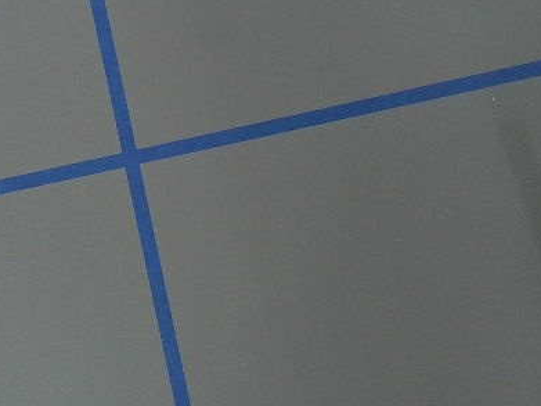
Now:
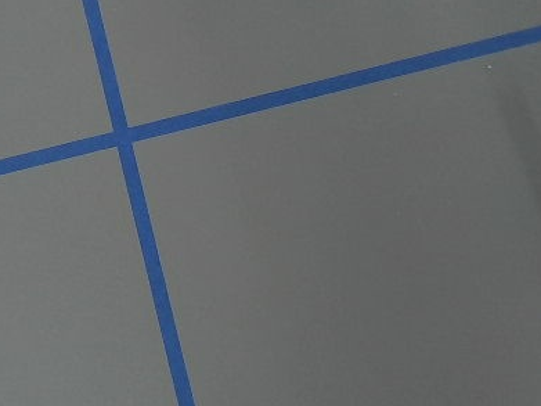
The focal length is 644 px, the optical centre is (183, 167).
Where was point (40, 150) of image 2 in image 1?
[51, 168]
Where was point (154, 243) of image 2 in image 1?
[158, 261]
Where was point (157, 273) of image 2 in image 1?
[160, 290]
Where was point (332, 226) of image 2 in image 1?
[331, 251]
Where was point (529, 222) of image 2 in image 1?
[524, 253]
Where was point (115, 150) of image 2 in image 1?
[123, 171]
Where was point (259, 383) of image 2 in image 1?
[255, 398]
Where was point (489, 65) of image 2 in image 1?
[492, 97]
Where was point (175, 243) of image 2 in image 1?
[178, 262]
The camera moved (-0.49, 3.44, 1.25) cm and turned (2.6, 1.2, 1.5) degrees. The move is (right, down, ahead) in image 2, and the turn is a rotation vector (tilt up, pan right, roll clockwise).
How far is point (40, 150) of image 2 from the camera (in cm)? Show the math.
Same point in image 1: (51, 168)
Lens distortion: small
With the camera's turn undone = (51, 168) rotated by (-2.6, -1.2, -1.5) degrees = (37, 201)
Disparity in y = 201 - 150 = 51 px
Pixels from centre = 201 - 167 = 34 px
Depth = (focal length * move down - pixels from centre * move ahead) / disparity = (644 * 3.44 - 34 * 1.25) / 51 = (2215.36 - 42.5) / 51 = 2172.86 / 51 = 42.6 cm
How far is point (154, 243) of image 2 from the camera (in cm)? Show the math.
Same point in image 1: (158, 261)
Lens distortion: small
With the camera's turn undone = (158, 261) rotated by (-2.6, -1.2, -1.5) degrees = (147, 292)
Disparity in y = 292 - 243 = 49 px
Pixels from centre = 292 - 167 = 125 px
Depth = (focal length * move down - pixels from centre * move ahead) / disparity = (644 * 3.44 - 125 * 1.25) / 49 = (2215.36 - 156.25) / 49 = 2059.11 / 49 = 42.0 cm
